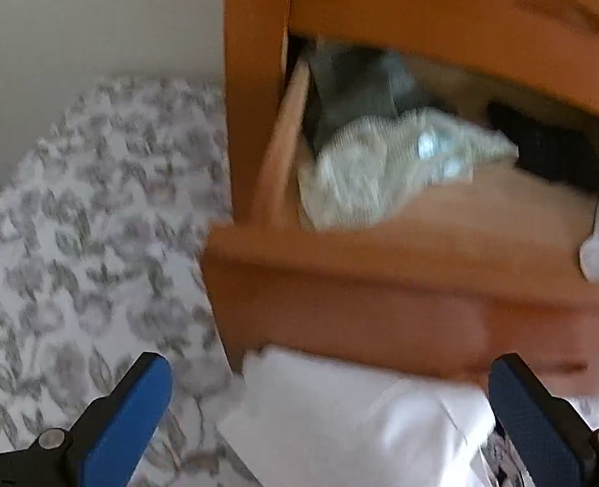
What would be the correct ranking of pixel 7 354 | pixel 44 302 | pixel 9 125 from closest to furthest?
1. pixel 7 354
2. pixel 44 302
3. pixel 9 125

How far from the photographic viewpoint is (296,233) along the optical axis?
150 mm

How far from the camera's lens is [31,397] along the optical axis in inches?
12.90

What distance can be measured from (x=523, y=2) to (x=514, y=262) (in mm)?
200

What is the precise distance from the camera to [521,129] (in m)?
0.355

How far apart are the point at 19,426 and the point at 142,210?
31.9 centimetres

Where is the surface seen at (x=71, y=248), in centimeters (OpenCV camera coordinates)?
(-29.9, 0.6, 44.7)

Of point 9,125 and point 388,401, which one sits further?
point 9,125

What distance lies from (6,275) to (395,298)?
1.662 ft

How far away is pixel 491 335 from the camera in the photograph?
168mm

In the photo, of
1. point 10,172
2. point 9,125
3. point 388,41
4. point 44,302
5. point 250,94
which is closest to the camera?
point 388,41

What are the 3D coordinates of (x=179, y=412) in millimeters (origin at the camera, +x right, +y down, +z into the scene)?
(-120, 165, 344)

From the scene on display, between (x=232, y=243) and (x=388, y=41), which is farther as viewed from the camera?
(x=388, y=41)

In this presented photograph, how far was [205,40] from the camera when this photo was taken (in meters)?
0.633

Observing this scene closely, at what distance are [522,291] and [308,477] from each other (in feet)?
0.490

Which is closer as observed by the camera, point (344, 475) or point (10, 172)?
point (344, 475)

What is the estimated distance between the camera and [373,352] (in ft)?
0.639

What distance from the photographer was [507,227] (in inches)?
11.55

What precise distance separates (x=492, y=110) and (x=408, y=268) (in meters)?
0.328

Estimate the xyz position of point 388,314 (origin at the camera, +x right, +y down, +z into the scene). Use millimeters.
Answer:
(38, 30, 161)

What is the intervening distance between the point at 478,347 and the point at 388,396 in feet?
0.173

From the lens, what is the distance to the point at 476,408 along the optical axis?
7.43 inches

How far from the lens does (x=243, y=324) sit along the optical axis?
0.610 ft
